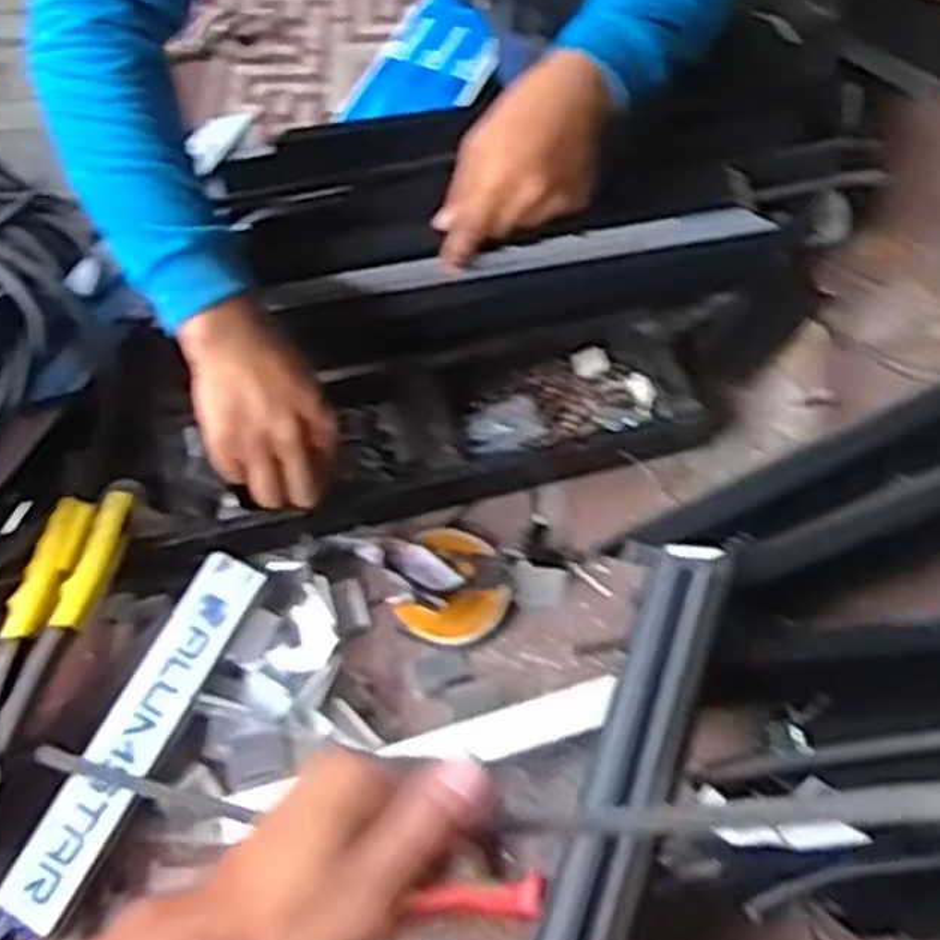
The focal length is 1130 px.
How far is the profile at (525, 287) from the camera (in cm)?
84.4
